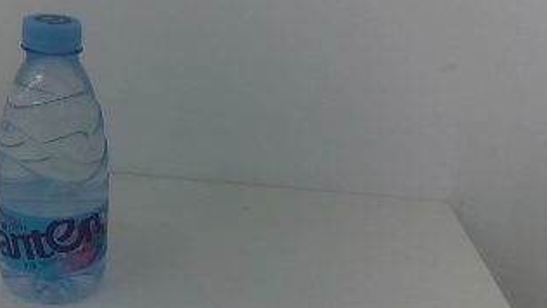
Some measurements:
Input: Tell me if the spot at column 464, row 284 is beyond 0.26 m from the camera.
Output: Yes
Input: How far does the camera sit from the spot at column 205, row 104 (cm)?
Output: 62.2
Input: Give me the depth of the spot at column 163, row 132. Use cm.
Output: 62.9
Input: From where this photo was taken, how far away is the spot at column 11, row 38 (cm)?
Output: 59.0
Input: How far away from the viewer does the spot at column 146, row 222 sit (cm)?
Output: 56.6
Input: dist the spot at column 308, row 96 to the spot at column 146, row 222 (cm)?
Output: 16.4
